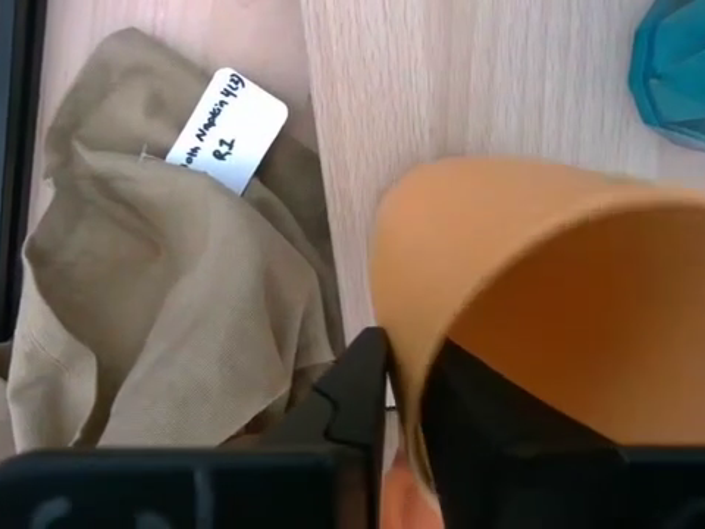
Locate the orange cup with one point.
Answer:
[575,294]

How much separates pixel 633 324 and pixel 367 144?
10.4 centimetres

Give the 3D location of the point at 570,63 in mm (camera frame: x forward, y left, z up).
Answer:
(165, -77, 70)

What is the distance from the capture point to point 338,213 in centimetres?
18.2

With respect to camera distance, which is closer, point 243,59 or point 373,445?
point 373,445

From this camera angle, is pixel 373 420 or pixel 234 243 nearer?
pixel 373 420

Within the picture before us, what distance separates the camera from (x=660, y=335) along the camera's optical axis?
0.114 m

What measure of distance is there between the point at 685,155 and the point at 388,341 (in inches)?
5.94

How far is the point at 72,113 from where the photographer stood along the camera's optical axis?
20.3 centimetres

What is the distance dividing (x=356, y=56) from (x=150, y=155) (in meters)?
0.098

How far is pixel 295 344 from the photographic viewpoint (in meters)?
0.167

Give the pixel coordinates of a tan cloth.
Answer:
[163,279]

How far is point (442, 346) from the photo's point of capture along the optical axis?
92mm

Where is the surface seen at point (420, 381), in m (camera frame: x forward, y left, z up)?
(0.085, -0.012, -0.021)

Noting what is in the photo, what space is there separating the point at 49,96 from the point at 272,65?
0.321ft

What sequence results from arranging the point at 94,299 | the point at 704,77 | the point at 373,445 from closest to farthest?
the point at 373,445 < the point at 704,77 < the point at 94,299

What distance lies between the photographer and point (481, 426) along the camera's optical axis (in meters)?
0.064

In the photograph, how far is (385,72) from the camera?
6.53 inches

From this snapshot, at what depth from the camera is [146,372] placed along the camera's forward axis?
14.9 centimetres
